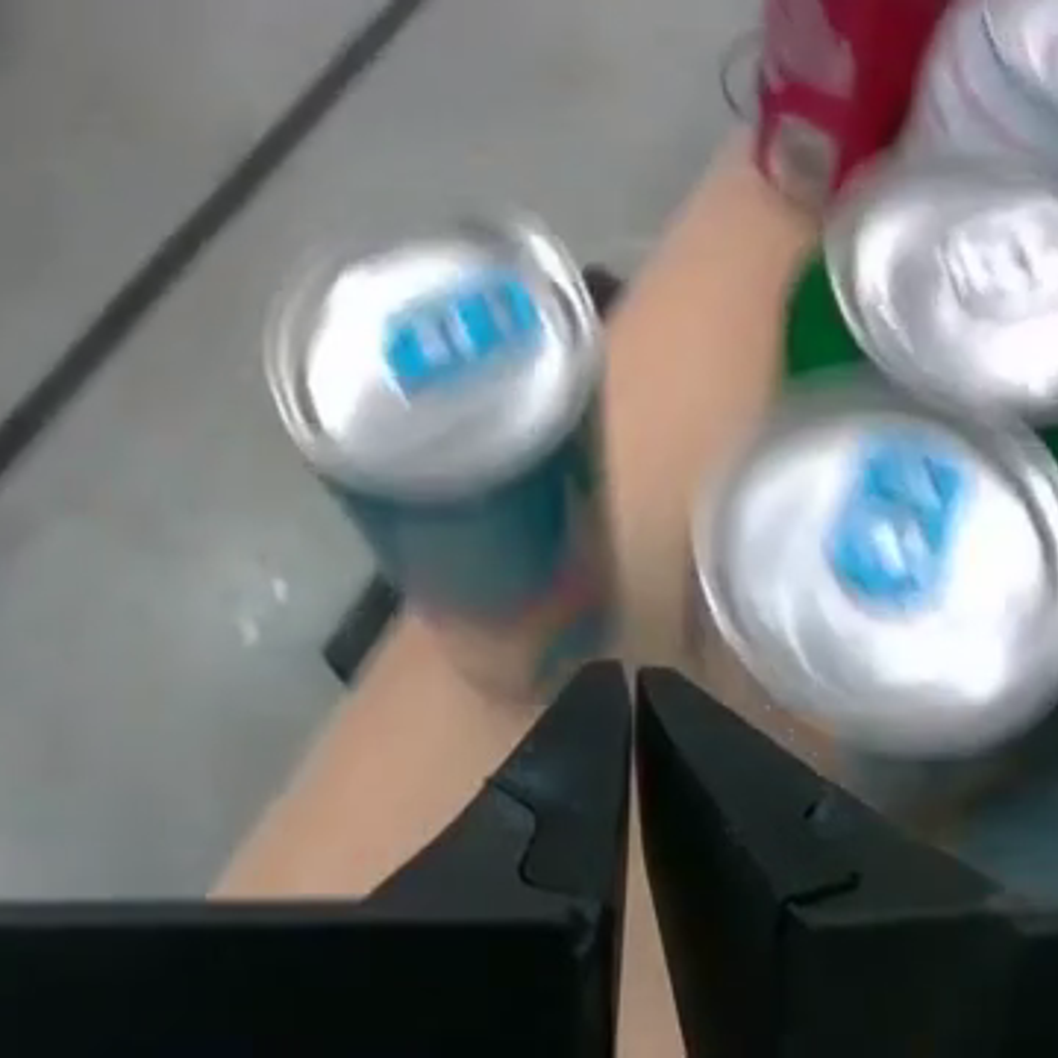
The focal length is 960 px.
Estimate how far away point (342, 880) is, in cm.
24.0
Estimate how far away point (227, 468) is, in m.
1.421
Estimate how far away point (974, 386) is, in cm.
14.4
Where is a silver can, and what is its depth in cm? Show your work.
Position in the image: (433, 336)
Opposite edges: (344, 505), (595, 421)
Apparent span = √((595 - 344)² + (505 - 421)²) = 265 px
Real span ≈ 4.1 cm
Distance = focal length × real span / apparent span = 960 × 4.1 / 265 = 14.9 cm
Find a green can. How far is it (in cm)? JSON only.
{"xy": [988, 280], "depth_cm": 15.3}
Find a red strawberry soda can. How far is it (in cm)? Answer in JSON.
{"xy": [824, 142], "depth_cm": 27.9}
